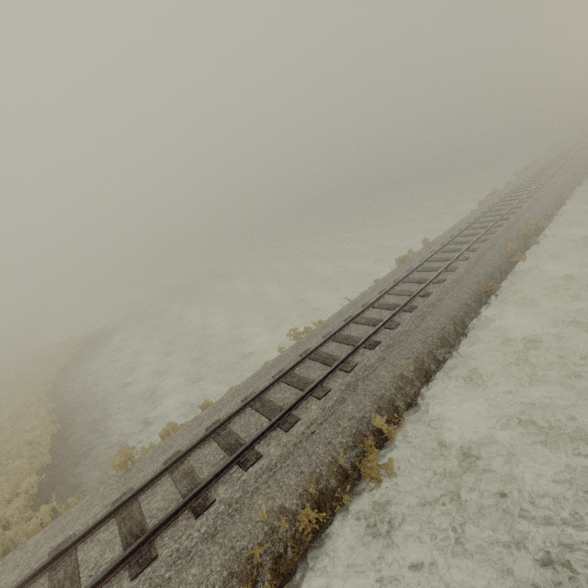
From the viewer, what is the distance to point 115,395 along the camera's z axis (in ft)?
50.0

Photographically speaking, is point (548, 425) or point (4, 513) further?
point (4, 513)

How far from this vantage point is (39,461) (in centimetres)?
1128

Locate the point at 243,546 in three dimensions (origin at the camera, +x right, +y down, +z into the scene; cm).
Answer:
(-101, 508, 592)

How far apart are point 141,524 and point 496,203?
92.3ft

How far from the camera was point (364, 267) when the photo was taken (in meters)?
23.3

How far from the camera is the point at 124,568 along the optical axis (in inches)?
240

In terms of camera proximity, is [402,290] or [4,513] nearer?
[4,513]

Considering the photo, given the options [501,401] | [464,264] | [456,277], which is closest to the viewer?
[501,401]

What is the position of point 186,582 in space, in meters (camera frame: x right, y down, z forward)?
(-2.05, 5.52, 5.64)

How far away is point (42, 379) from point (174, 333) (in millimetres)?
8540

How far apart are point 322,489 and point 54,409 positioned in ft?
53.3

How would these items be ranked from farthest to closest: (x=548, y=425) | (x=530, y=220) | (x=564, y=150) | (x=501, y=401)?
(x=564, y=150)
(x=530, y=220)
(x=501, y=401)
(x=548, y=425)

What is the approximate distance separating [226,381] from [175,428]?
353 centimetres

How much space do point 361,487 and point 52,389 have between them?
802 inches

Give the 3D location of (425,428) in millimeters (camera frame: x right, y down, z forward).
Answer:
(3572, 3646, 7965)

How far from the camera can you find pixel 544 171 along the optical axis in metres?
29.5

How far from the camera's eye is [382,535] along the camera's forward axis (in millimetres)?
6125
